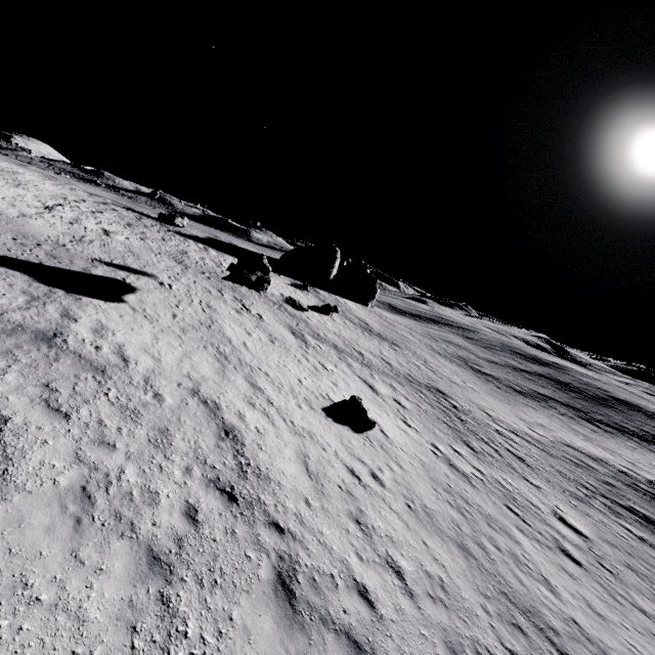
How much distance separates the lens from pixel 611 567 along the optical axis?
535 inches

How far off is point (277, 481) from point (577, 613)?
10322 millimetres

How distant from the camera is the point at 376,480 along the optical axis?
1152 cm

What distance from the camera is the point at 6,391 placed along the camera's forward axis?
7.16 m

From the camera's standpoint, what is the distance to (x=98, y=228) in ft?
70.6

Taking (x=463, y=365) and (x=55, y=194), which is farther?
(x=463, y=365)

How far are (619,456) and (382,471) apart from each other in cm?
3217

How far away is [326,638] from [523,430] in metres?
28.1

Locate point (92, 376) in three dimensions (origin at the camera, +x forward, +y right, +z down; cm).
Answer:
(895, -642, 133)

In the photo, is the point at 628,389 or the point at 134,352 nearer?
the point at 134,352

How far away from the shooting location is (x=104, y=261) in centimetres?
1702

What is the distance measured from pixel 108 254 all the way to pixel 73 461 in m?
15.3

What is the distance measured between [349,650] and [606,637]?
30.7 ft

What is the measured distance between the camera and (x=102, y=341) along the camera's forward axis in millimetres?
10625

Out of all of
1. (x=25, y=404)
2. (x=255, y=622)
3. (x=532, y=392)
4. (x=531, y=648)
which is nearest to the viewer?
(x=255, y=622)

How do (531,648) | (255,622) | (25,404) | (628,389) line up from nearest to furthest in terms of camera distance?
(255,622) < (25,404) < (531,648) < (628,389)

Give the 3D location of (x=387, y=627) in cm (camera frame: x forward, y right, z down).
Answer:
(679, 124, 622)

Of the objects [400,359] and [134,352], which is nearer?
[134,352]

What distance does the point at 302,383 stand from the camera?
16.0 m

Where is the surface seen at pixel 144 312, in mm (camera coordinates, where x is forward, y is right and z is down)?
(14047, -7836, -636)

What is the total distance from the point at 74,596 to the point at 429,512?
1012 centimetres

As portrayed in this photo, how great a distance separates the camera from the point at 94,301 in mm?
12703

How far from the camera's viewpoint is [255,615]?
5.76 meters
